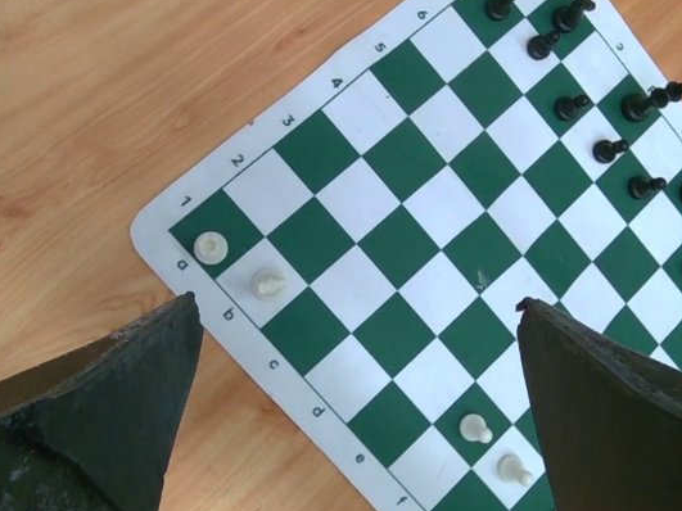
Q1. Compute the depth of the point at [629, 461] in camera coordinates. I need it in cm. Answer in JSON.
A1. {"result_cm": 8.7}

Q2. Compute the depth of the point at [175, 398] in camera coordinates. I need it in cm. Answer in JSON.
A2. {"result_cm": 13.2}

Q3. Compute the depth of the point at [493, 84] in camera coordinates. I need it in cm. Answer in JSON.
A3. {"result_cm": 34.7}

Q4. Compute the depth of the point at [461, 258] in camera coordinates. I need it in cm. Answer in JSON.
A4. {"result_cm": 33.8}

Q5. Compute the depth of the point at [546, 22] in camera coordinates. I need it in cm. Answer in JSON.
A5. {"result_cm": 35.6}

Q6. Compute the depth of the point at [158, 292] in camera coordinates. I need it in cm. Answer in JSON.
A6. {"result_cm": 30.7}

